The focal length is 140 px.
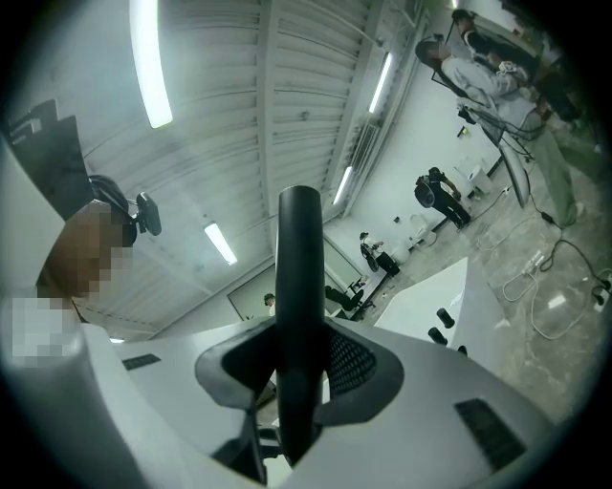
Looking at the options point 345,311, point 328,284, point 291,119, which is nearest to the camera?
point 291,119

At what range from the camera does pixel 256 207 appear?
91.47 inches

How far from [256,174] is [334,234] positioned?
3062 mm

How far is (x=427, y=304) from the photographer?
0.81 m

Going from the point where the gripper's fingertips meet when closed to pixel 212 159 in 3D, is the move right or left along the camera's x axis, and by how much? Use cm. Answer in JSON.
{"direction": "left", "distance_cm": 99.9}

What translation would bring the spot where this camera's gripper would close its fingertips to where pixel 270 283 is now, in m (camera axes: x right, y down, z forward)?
(-0.840, 0.855, 3.334)

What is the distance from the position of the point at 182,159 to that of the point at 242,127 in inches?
28.47

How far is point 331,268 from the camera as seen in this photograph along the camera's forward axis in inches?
150.49

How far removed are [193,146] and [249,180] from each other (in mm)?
858

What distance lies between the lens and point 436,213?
105.20 inches

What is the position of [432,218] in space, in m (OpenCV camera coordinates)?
(3.120, -0.688, 2.800)

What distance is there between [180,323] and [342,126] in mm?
5310

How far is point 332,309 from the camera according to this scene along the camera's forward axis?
327.0 centimetres

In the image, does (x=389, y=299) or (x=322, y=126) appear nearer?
(x=322, y=126)

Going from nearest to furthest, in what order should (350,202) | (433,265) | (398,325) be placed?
(398,325), (433,265), (350,202)

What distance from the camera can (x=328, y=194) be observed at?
3227 millimetres

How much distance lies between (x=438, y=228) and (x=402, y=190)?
4.224ft

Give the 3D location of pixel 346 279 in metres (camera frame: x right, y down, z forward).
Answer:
(1.145, 0.901, 3.791)

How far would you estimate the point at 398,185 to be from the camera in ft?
10.22

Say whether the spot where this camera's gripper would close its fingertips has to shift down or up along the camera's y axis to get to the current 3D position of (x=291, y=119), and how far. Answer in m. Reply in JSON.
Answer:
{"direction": "up", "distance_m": 1.721}

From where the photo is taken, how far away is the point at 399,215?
349.4 centimetres

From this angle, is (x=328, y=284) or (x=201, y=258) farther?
(x=328, y=284)

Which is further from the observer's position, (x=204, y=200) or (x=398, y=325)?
(x=204, y=200)

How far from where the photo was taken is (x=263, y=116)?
1184 mm

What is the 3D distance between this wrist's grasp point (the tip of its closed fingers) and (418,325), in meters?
1.31

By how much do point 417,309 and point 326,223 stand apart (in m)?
3.91

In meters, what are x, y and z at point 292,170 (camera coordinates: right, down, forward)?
(-0.209, -1.282, 2.260)
